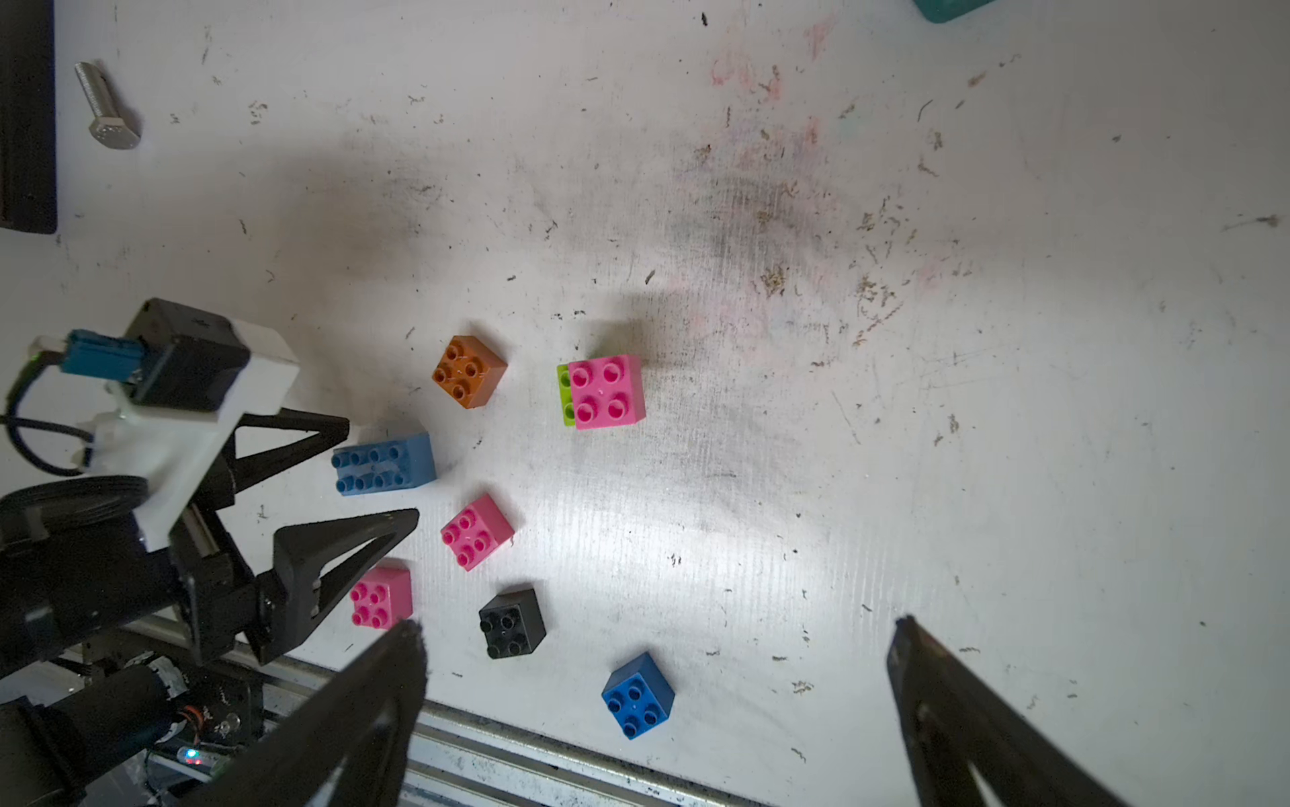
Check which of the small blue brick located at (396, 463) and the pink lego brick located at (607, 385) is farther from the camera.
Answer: small blue brick
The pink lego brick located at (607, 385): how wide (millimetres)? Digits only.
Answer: 35
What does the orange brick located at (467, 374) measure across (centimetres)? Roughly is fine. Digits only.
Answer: 4
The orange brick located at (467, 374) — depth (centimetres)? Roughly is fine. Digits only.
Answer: 28
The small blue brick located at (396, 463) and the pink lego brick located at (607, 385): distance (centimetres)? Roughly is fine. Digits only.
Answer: 17
